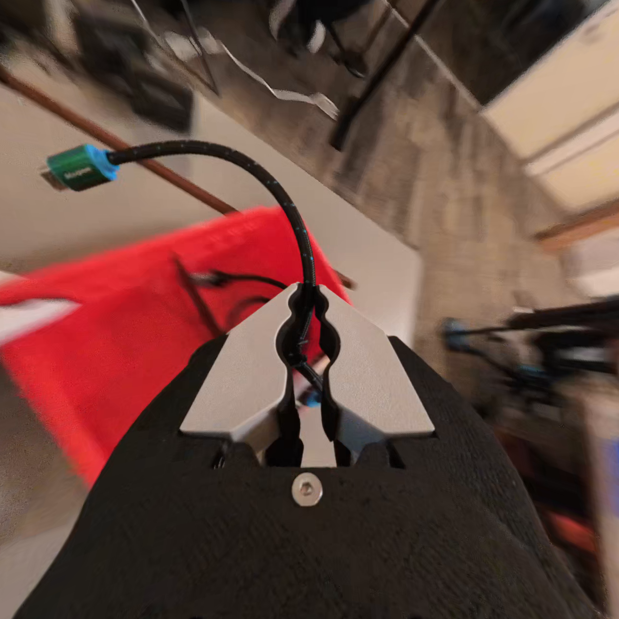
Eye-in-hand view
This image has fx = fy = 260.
Q: Looking at this photo, what's the depth of the spot at (477,36)?
[A] 24.51 meters
[B] 11.77 meters
[C] 5.65 meters
[D] 2.71 meters
A: D
Q: Compare the depth of the spot at (470,149) and the spot at (385,462); which is closer to the camera?
[A] the spot at (385,462)
[B] the spot at (470,149)
A: A
Q: If I'm looking through this camera, how far away is the spot at (396,66)?
[A] 1.43 meters
[B] 2.28 meters
A: B
Q: Give me the range from the camera to the spot at (546,236).
[A] 4.04 meters
[B] 1.24 meters
[C] 2.72 meters
[D] 1.84 meters
A: C
Q: How far away from the viewer does the spot at (451,107) sit?
[A] 2.65 meters
[B] 5.23 meters
A: A
Q: Tell me the distance from the viewpoint to the spot at (608,263).
[A] 6.50 meters
[B] 2.96 meters
[C] 4.39 meters
[D] 2.00 meters
A: B
